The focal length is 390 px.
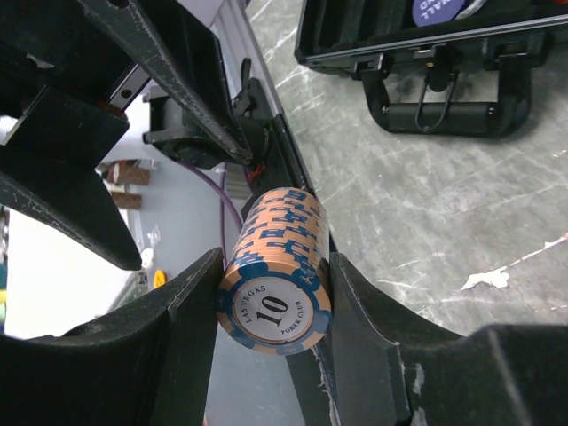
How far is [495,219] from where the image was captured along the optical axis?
0.914 feet

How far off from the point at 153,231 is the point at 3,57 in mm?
659

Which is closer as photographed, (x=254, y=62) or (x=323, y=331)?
(x=323, y=331)

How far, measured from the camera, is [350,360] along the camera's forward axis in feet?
0.304

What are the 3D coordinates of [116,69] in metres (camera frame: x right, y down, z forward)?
(-0.090, -0.077, 0.206)

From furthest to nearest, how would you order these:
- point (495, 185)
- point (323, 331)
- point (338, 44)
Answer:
point (338, 44)
point (495, 185)
point (323, 331)

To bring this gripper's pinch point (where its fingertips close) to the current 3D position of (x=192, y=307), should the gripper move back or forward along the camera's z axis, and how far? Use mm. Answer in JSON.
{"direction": "back", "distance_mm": 49}

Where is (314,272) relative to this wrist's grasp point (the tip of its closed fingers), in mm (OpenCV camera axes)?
(13, 2, -23)

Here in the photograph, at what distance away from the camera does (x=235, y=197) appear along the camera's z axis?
0.561 m

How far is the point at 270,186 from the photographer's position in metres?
0.484

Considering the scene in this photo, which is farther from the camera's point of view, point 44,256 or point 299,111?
point 44,256

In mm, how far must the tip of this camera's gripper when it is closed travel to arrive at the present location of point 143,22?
107

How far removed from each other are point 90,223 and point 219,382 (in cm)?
43.8

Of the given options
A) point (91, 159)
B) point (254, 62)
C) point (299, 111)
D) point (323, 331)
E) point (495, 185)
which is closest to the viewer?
point (323, 331)

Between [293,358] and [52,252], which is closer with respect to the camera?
[293,358]

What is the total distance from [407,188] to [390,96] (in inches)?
3.58

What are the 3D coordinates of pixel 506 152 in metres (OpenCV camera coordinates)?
(0.162, -0.044, 0.276)

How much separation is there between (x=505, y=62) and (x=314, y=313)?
0.218 meters

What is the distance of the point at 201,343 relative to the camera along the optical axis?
0.110 metres

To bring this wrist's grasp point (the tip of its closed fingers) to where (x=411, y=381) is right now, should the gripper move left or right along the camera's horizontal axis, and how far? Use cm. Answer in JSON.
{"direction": "right", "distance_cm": 2.0}

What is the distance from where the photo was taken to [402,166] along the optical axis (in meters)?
0.345

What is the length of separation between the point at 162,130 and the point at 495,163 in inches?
12.34

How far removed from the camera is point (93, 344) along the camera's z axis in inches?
2.12

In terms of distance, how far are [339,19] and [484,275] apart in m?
0.287

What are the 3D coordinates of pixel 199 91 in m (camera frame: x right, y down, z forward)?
(-0.037, -0.053, 0.168)

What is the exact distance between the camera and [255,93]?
0.528 m

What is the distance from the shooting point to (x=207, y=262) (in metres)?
0.127
